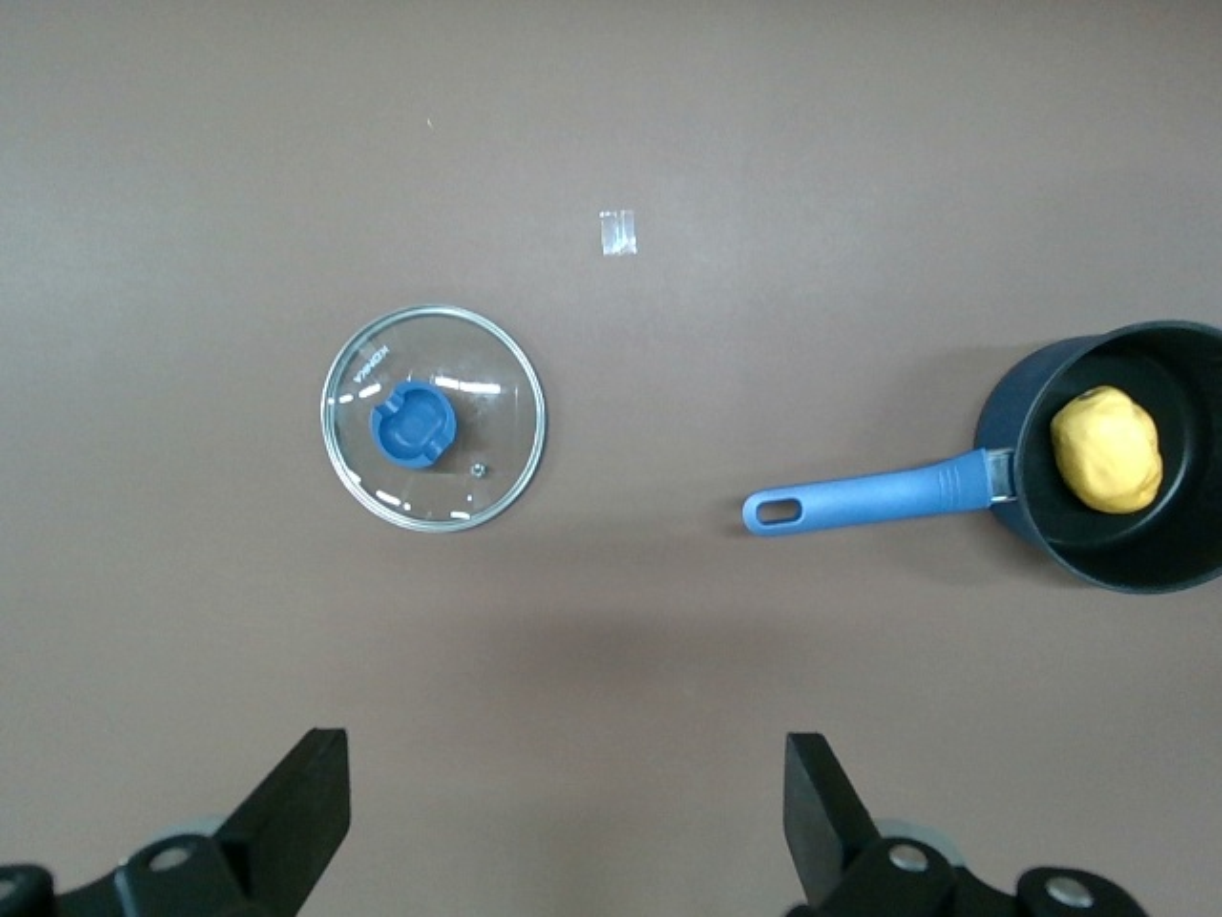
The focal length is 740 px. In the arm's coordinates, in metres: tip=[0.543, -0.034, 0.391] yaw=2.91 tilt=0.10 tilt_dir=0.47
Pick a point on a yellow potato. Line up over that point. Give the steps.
Yellow potato: at (1104, 438)
Going straight down, the gripper lands at: (644, 469)
Offset right in the image ≈ 0.297 m
Offset up in the image ≈ 0.028 m
Image right, in the arm's axes = (cos(yaw), sin(yaw)) = (cos(2.91), sin(2.91)) = (-0.973, 0.230)
Image up, in the arm's axes = (-sin(yaw), cos(yaw)) = (-0.230, -0.973)
Move = offset right × image right + offset up × image up = 0.297 × (-0.973, 0.230) + 0.028 × (-0.230, -0.973) = (-0.295, 0.041) m
Target = tip + move = (0.543, -0.034) + (-0.295, 0.041) = (0.248, 0.007) m
Distance to move = √((-0.295)² + 0.041²) = 0.298 m
Lined up already (within 0.02 m)? 0.298 ≥ 0.02, so no
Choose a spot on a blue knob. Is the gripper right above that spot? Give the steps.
Blue knob: at (413, 425)
Going straight down, the gripper lands at: (644, 469)
Offset right in the image ≈ -0.155 m
Offset up in the image ≈ 0.040 m
Image right, in the arm's axes = (cos(yaw), sin(yaw)) = (cos(2.91), sin(2.91)) = (-0.973, 0.230)
Image up, in the arm's axes = (-sin(yaw), cos(yaw)) = (-0.230, -0.973)
Move = offset right × image right + offset up × image up = -0.155 × (-0.973, 0.230) + 0.040 × (-0.230, -0.973) = (0.142, -0.075) m
Target = tip + move = (0.543, -0.034) + (0.142, -0.075) = (0.685, -0.109) m
Distance to move = √(0.142² + (-0.075)²) = 0.161 m
Lined up (within 0.02 m)? 0.161 ≥ 0.02, so no
